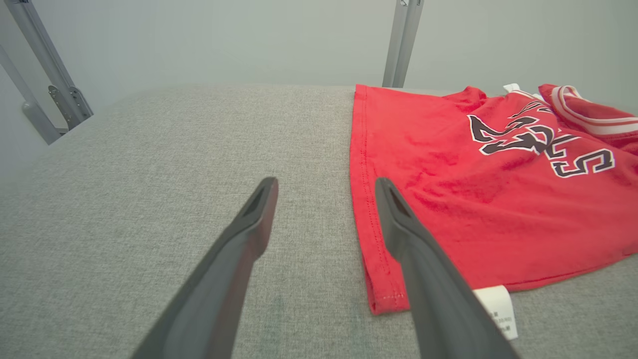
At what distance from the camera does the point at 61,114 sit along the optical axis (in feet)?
2.377

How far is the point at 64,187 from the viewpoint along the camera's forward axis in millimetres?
220

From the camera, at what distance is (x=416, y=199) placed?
0.667ft

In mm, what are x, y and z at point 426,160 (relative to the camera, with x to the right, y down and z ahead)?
(108, -10, 240)

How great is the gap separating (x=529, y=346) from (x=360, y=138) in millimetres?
208

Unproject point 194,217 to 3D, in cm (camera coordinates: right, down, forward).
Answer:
(-10.0, 3.9, 19.4)

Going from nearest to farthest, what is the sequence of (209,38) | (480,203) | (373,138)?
1. (480,203)
2. (373,138)
3. (209,38)

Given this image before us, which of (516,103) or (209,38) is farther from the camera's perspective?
(209,38)

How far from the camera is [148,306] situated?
5.80 inches

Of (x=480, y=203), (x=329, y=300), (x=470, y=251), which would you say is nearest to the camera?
(x=329, y=300)

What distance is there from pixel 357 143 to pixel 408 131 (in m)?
0.074

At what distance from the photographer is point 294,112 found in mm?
325

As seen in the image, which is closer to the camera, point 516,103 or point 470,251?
point 470,251

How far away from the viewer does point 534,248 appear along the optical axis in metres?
0.175

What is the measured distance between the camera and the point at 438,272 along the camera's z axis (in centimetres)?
6.4

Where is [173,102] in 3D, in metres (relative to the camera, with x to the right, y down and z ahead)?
(-0.219, -0.102, 0.361)

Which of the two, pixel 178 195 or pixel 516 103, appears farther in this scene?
pixel 516 103

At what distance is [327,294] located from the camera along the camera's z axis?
0.155m

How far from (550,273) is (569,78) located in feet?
2.919

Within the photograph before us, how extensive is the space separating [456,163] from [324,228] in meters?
0.154

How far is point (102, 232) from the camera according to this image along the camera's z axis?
183 millimetres

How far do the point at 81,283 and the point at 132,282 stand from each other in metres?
0.036

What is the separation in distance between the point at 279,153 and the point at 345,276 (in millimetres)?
140
